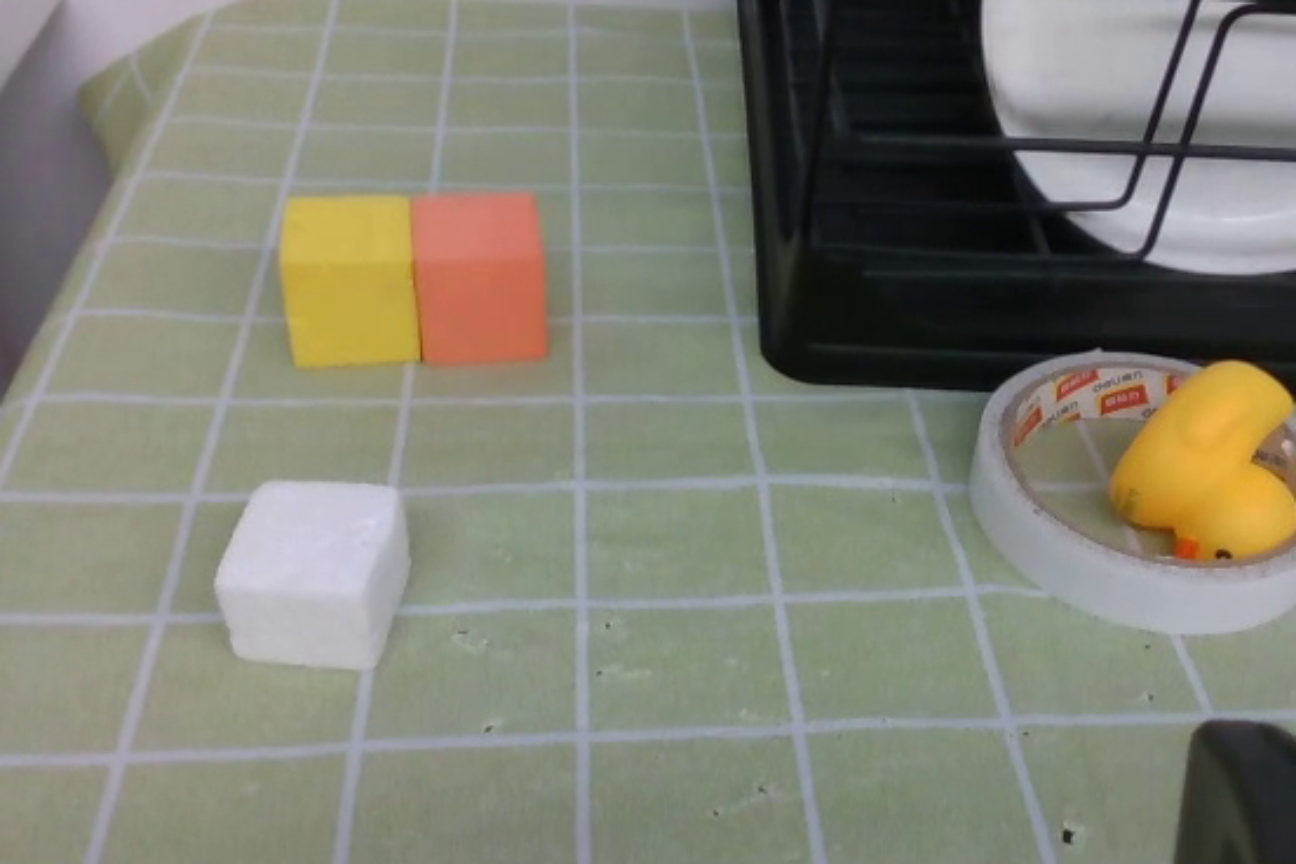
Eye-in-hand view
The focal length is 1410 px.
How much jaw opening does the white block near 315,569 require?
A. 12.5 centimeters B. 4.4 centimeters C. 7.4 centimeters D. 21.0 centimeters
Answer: B
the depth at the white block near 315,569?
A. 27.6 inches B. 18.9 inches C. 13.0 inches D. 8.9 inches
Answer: C
